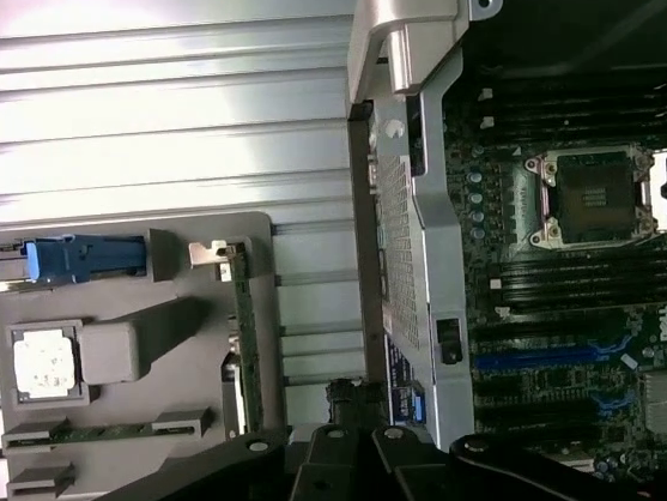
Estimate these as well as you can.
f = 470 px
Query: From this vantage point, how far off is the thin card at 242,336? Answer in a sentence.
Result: Its depth is about 28.8 cm.
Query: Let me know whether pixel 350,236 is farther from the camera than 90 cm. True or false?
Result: False.
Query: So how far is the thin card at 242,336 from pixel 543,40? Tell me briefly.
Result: 25.5 cm or so.
